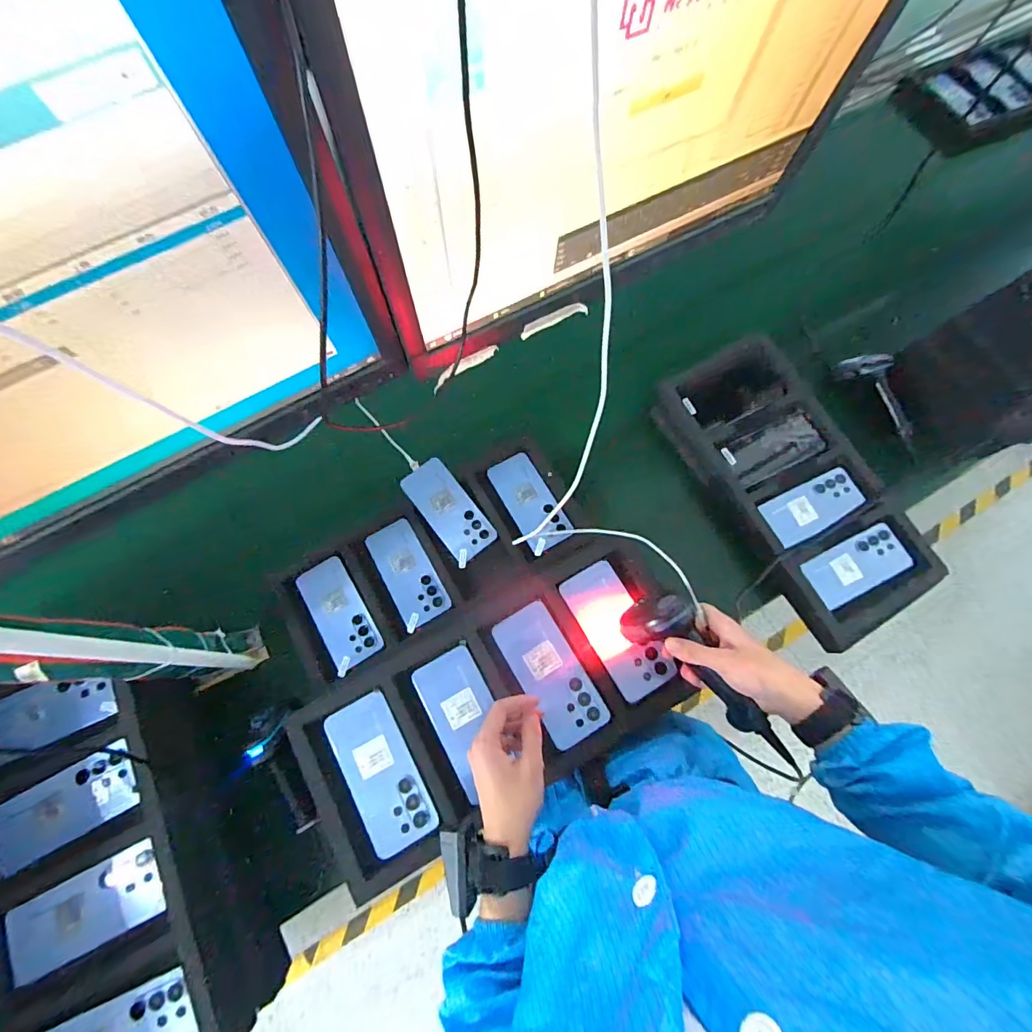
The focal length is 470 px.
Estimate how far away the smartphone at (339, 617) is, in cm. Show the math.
Edge pixels: (314, 566), (362, 661)
Physical span across the line of sight ≈ 16.8 cm
Apparent span = √((362 - 314)² + (661 - 566)²) = 106 px
Distance from the camera = focal length × physical span / apparent span = 470 × 16.8 / 106 = 74.5 cm
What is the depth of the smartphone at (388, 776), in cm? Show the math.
Edge pixels: (353, 701), (413, 844)
Physical span across the line of sight ≈ 18.4 cm
Apparent span = √((413 - 353)² + (844 - 701)²) = 155 px
Distance from the camera = focal length × physical span / apparent span = 470 × 18.4 / 155 = 55.8 cm
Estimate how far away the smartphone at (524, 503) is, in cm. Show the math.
Edge pixels: (503, 460), (555, 545)
Physical span across the line of sight ≈ 16.9 cm
Apparent span = √((555 - 503)² + (545 - 460)²) = 100 px
Distance from the camera = focal length × physical span / apparent span = 470 × 16.9 / 100 = 79.4 cm
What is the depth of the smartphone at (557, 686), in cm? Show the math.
Edge pixels: (515, 612), (587, 737)
Physical span across the line of sight ≈ 18.1 cm
Apparent span = √((587 - 515)² + (737 - 612)²) = 144 px
Distance from the camera = focal length × physical span / apparent span = 470 × 18.1 / 144 = 59.1 cm
